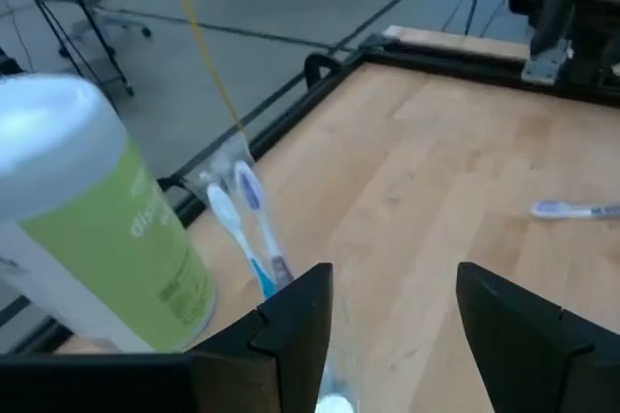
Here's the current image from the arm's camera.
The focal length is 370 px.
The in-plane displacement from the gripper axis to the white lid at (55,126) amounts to 0.17 m to the left and 0.03 m up.
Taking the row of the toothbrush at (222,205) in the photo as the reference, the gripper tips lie below it.
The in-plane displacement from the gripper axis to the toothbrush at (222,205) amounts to 0.10 m to the left and 0.02 m down.
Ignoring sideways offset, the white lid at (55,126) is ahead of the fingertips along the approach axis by 0.10 m.
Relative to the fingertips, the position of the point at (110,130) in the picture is higher.
